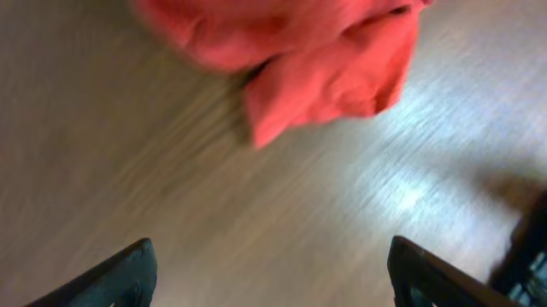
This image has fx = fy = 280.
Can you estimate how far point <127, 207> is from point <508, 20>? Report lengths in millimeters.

~432 mm

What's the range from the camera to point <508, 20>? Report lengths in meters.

~0.308 m

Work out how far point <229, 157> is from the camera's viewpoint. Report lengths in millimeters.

~231 mm

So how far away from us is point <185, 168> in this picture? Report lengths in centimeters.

~22.2 cm

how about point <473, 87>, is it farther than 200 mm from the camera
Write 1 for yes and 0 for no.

1

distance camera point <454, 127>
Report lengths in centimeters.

~29.2 cm

